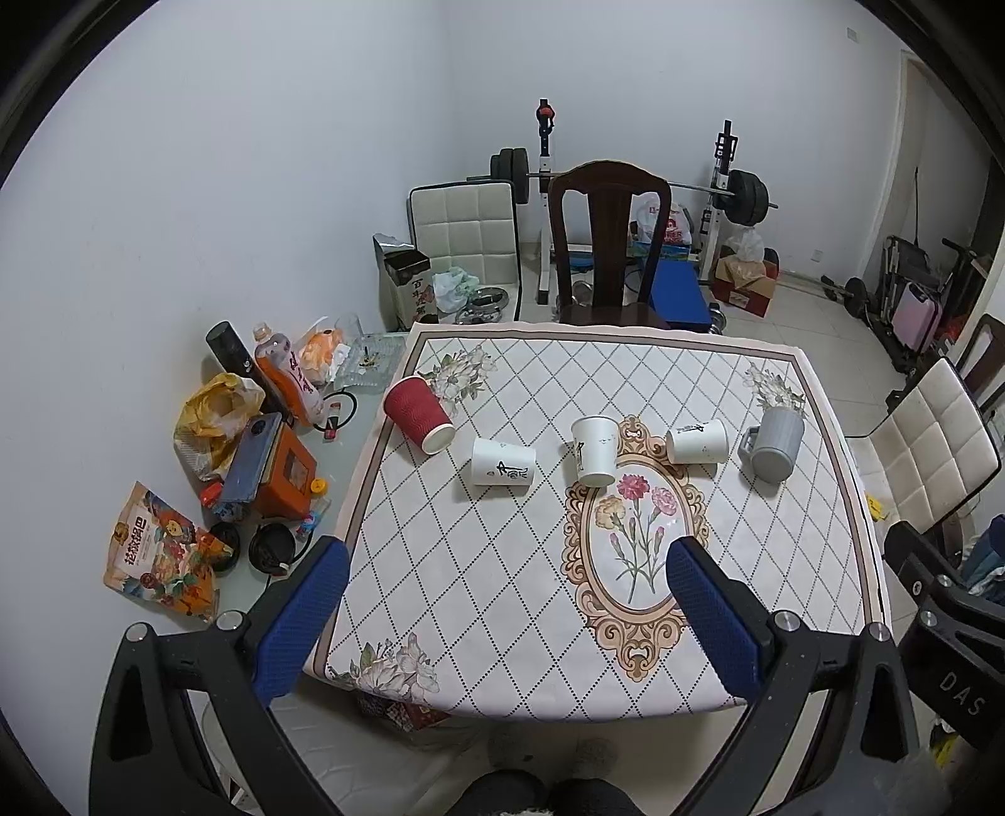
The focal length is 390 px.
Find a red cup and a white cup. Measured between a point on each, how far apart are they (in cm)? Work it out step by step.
Red cup: pixel (418, 422), depth: about 58.4 cm
White cup: pixel (502, 462), depth: about 53.1 cm
Difference in the image plane: about 14.2 cm
Depth difference = 58.4 - 53.1 = 5.3 cm
Straight-line distance = sqrt(difference in the image plane^2 + depth difference^2) = sqrt(14.2^2 + 5.3^2) = 15.2 cm
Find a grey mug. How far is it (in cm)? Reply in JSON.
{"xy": [774, 442], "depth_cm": 48.7}
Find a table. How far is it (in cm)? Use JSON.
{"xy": [440, 628], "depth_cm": 44.8}
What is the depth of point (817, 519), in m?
0.469
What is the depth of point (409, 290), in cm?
114.9
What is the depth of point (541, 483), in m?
0.572
